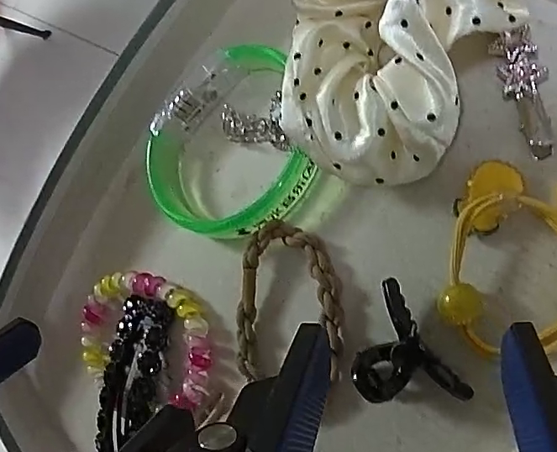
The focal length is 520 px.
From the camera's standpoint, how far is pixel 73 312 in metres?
0.240

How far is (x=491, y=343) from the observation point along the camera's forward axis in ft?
0.481

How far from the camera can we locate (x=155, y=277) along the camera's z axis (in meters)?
0.206

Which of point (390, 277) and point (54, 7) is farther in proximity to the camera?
point (54, 7)

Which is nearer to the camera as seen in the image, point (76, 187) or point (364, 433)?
point (364, 433)

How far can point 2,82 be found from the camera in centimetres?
146.8

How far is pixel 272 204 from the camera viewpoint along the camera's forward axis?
179 millimetres

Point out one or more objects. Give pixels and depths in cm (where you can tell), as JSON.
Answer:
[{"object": "yellow hair tie", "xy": [527, 275]}, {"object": "silver clip", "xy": [527, 94], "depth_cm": 14.8}, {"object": "black beaded hair clip", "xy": [132, 375], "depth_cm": 20.0}]

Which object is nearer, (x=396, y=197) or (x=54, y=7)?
(x=396, y=197)

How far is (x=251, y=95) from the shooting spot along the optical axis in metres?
0.208

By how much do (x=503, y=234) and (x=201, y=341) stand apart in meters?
0.114

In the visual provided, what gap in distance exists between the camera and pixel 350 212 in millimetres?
177

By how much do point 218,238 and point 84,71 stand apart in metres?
1.202

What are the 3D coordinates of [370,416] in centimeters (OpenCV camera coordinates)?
(2.8, 6.3, 16.1)

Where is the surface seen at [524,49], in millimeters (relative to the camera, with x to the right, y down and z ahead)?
(79, -59, 151)

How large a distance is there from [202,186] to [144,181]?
1.42 inches

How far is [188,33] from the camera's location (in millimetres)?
224

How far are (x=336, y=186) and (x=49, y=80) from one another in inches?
53.81
